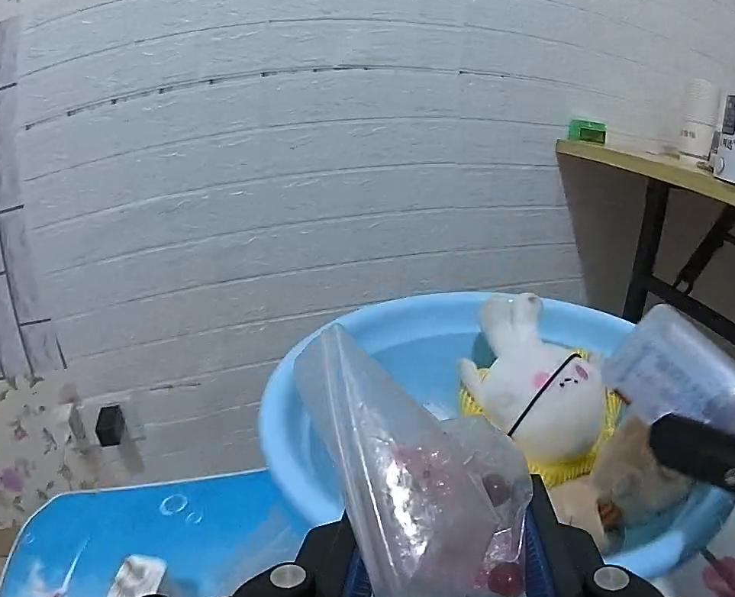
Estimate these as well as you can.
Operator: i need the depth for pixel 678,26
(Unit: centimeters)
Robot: approx. 68.8 cm
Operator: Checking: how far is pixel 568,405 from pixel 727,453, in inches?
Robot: approx. 5.6 in
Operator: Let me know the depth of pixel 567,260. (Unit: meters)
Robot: approx. 0.846 m
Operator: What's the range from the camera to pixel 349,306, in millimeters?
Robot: approx. 778 mm
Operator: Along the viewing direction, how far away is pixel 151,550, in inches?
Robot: approx. 9.5 in
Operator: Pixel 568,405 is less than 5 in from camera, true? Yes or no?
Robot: no
